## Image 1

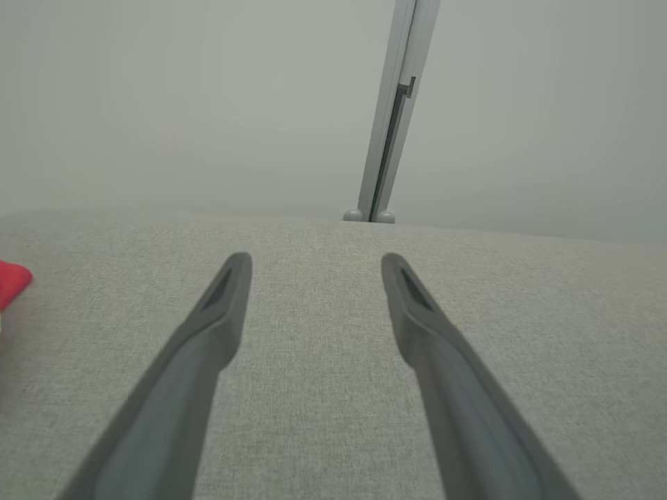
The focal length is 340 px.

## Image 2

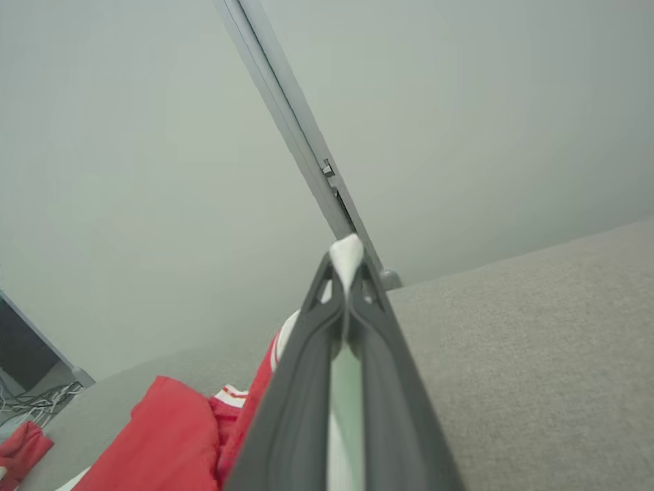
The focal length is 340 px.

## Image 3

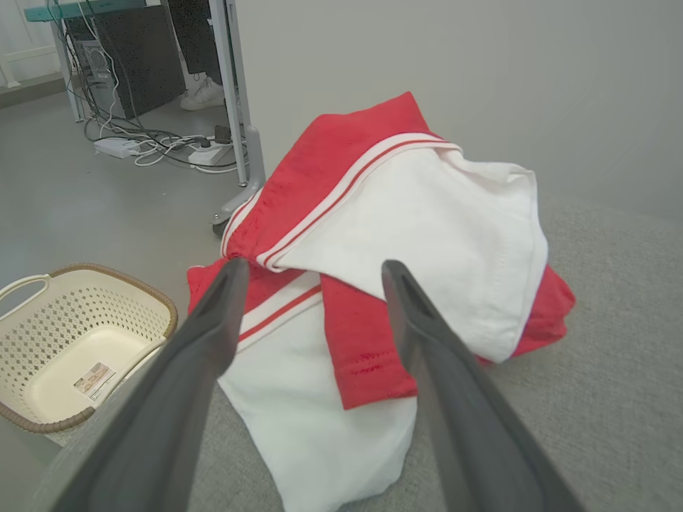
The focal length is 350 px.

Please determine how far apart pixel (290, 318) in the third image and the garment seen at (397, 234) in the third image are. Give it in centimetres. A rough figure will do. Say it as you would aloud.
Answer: Seven centimetres
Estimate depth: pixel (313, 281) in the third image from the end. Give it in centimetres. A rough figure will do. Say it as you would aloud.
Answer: Thirty centimetres
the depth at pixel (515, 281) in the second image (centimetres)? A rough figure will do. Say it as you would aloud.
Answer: Thirty-two centimetres
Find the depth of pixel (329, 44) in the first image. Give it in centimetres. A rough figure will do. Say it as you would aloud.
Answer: Fifty-four centimetres
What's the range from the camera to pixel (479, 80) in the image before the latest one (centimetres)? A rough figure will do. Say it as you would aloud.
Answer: Fifty centimetres
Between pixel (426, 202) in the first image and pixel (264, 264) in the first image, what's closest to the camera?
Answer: Pixel (264, 264) in the first image
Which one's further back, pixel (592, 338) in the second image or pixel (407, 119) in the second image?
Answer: Pixel (407, 119) in the second image
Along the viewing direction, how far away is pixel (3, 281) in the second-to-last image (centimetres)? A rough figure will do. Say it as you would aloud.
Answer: Ninety-seven centimetres
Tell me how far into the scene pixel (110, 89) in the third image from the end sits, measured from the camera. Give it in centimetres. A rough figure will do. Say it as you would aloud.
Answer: Fifty-five centimetres
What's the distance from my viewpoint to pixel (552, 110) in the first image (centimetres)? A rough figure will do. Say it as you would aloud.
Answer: Sixty-one centimetres
